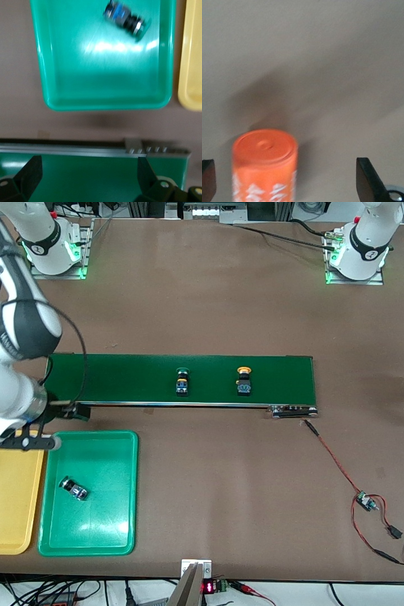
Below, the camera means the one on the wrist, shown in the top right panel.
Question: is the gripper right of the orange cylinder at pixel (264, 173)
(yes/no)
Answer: yes

